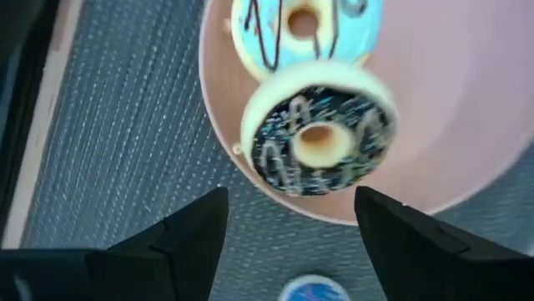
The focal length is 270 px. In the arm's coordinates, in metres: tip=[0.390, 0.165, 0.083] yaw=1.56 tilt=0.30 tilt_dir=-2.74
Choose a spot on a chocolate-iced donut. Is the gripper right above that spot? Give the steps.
Chocolate-iced donut: pixel (318, 140)
Where the gripper would land: (296, 181)
Offset right in the image ~ 0.012 m
Offset up in the image ~ 0.023 m
Image right, in the arm's axes = (cos(yaw), sin(yaw)) = (cos(1.56), sin(1.56)) = (0.011, 1.000)
Image up, in the arm's axes = (-sin(yaw), cos(yaw)) = (-1.000, 0.011)
Move = offset right * image right + offset up * image up = 0.012 * (0.011, 1.000) + 0.023 * (-1.000, 0.011) = (-0.023, 0.012) m
Target = tip + move = (0.390, 0.165) + (-0.023, 0.012) = (0.367, 0.177) m
Distance to move = sqrt((-0.023)**2 + 0.012**2) = 0.026 m
Lined up (within 0.02 m)? 0.026 >= 0.02, so no
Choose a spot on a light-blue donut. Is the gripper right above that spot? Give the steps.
Light-blue donut: pixel (304, 30)
Where the gripper would land: (296, 181)
Offset right in the image ~ 0.004 m
Offset up in the image ~ 0.082 m
Image right, in the arm's axes = (cos(yaw), sin(yaw)) = (cos(1.56), sin(1.56)) = (0.011, 1.000)
Image up, in the arm's axes = (-sin(yaw), cos(yaw)) = (-1.000, 0.011)
Move = offset right * image right + offset up * image up = 0.004 * (0.011, 1.000) + 0.082 * (-1.000, 0.011) = (-0.082, 0.005) m
Target = tip + move = (0.390, 0.165) + (-0.082, 0.005) = (0.308, 0.170) m
Distance to move = sqrt((-0.082)**2 + 0.005**2) = 0.082 m
Lined up (within 0.02 m)? 0.082 >= 0.02, so no
